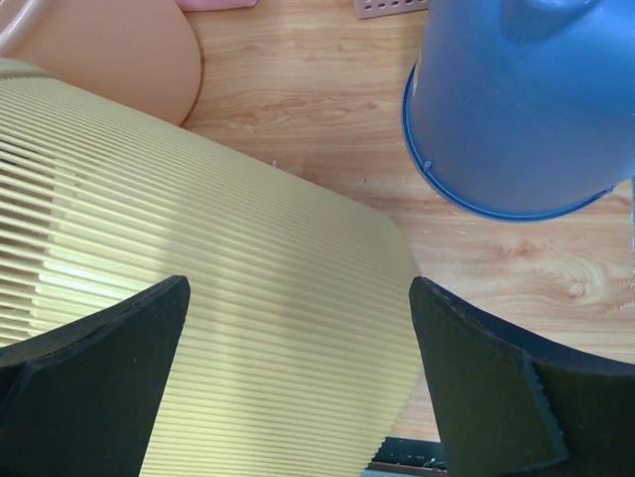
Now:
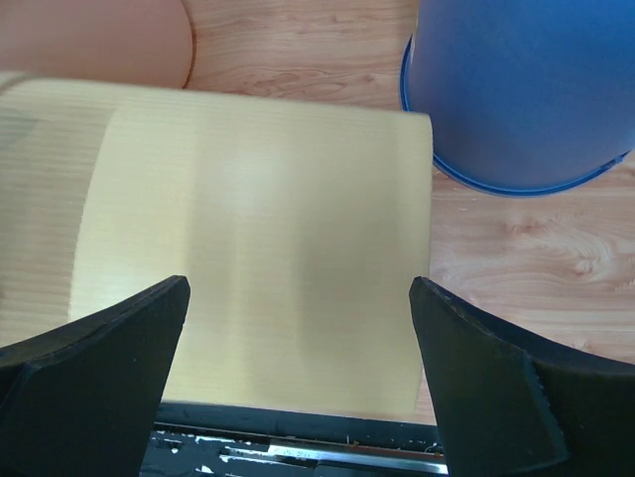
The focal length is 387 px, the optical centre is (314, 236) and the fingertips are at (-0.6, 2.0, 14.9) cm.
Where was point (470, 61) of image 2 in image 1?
[470, 105]
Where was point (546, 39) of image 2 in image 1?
[538, 94]
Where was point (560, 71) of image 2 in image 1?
[552, 121]
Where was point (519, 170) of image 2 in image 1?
[515, 197]
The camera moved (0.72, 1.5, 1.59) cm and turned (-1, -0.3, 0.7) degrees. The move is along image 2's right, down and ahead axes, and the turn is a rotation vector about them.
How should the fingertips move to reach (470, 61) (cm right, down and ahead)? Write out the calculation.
In image 1: (470, 105)
Lens distortion: small
With the camera's turn undone = (470, 105) rotated by (1, 0.3, -0.7) degrees = (472, 95)
Shift in y = 95 − 61 = 34 px
Pixels from centre = 95 − 236 = -141 px
Depth = (focal length × move down − pixels from centre × move ahead) ÷ shift = (387 × 1.5 − (-141) × 1.59) ÷ 34 = (580.5 − (-224.19)) ÷ 34 = 804.69 ÷ 34 = 23.7 cm
Right of the camera ≈ 9.6 cm
Down from the camera ≈ -10.8 cm
Offset = (right, down, depth) − fingertips = (9.6, -10.8, 23.7) − (-0.6, 2.0, 14.9) = (10.2, -12.8, 8.8) cm
Between the fingers? no
